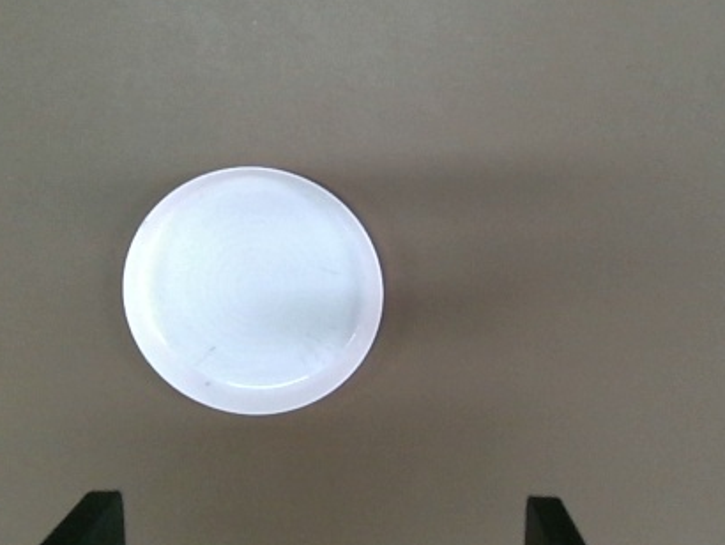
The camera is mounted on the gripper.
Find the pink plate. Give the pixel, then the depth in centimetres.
[255, 291], 51 centimeters

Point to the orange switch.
The camera can't see the orange switch from here.

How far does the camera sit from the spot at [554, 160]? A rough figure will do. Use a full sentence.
Measured from the camera, the spot at [554, 160] is 49 centimeters away.

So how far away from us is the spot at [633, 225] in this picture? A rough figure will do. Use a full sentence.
The distance from the camera to the spot at [633, 225] is 51 centimeters.

